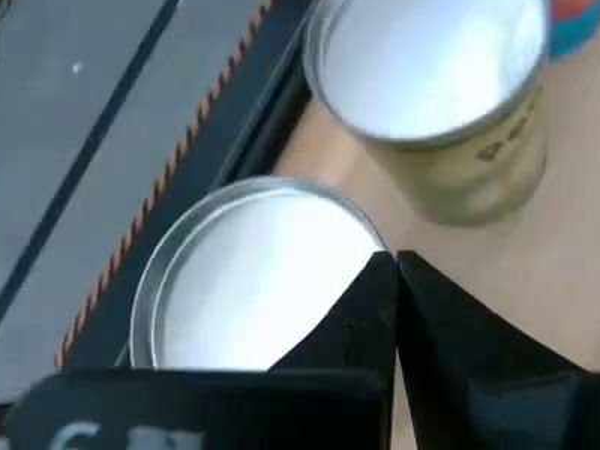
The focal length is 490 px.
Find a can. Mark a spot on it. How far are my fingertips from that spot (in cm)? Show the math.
Where the fingertips would meet: at (391, 270), depth ≈ 11.0 cm
Can: at (426, 45), depth ≈ 13.2 cm
Ahead = object depth − fingertip depth = 13.2 − 11.0 = 2.2 cm
Right of the fingertips ≈ 1.2 cm
Down from the fingertips ≈ -5.7 cm
Distance = √(ahead² + right² + down²) = √(2.2² + 1.2² + (-5.7)²) = 6.2 cm
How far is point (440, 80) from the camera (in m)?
0.127
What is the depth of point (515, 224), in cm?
19.6
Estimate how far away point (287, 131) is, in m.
0.291
